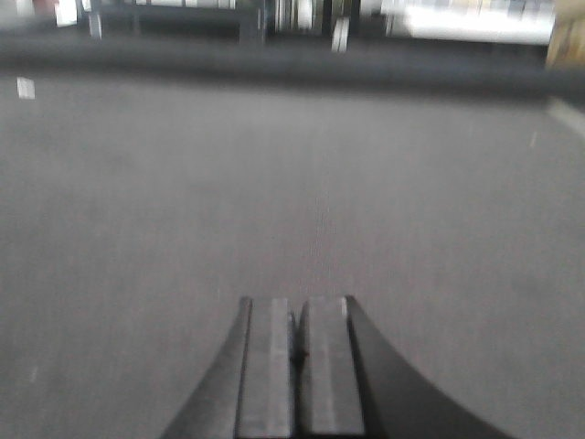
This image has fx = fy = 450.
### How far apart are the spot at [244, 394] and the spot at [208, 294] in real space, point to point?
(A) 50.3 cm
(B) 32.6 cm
(B)

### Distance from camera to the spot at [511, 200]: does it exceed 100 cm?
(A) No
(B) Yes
(A)

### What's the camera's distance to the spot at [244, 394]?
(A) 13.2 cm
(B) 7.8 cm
(B)

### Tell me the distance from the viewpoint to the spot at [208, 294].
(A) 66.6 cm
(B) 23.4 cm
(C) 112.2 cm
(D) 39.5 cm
(D)

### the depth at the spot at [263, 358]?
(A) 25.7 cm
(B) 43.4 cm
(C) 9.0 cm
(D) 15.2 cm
(C)

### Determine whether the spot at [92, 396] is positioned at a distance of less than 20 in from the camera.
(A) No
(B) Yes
(B)

